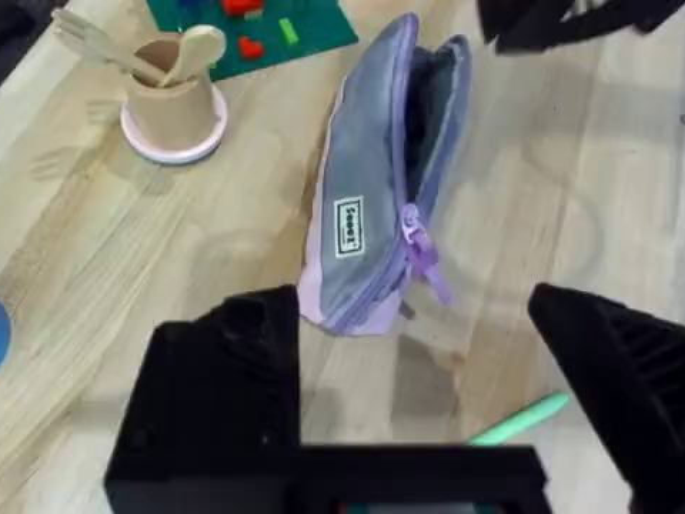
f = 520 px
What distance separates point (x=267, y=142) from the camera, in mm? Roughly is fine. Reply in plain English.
The camera is 412 mm from point (x=267, y=142).
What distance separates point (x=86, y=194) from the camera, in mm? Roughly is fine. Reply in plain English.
The camera is 367 mm from point (x=86, y=194).
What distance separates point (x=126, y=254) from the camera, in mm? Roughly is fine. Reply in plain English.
The camera is 357 mm from point (x=126, y=254).
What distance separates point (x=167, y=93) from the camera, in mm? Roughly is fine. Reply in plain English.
The camera is 329 mm from point (x=167, y=93).
